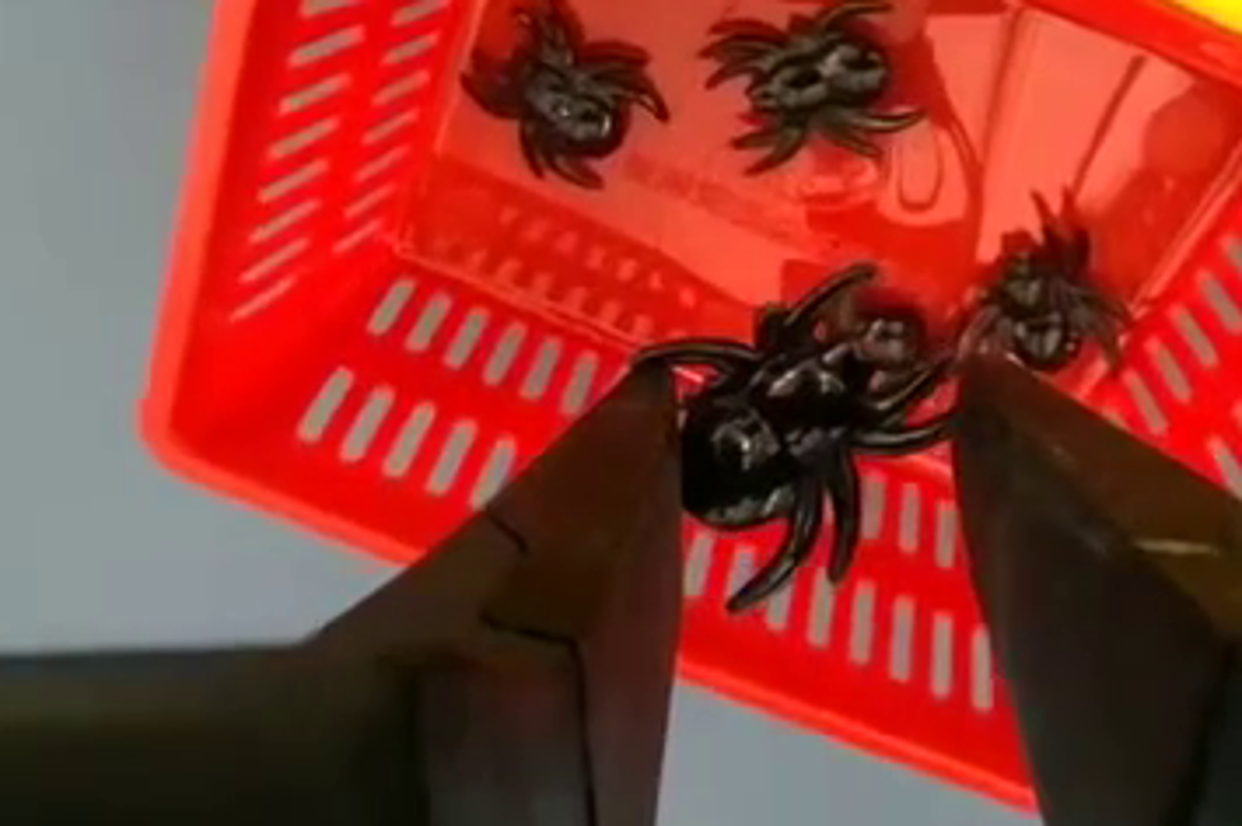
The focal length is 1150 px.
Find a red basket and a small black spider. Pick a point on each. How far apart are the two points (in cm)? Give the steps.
Red basket: at (418, 295), depth: about 20.0 cm
Small black spider: at (565, 85), depth: about 18.2 cm
Difference across the image: about 4.4 cm
Depth difference = 20.0 - 18.2 = 1.8 cm
Total distance = sqrt(difference across the image^2 + depth difference^2) = sqrt(4.4^2 + 1.8^2) = 4.8 cm
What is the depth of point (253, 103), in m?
0.139
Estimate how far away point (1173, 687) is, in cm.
6.5
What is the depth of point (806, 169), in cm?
18.9
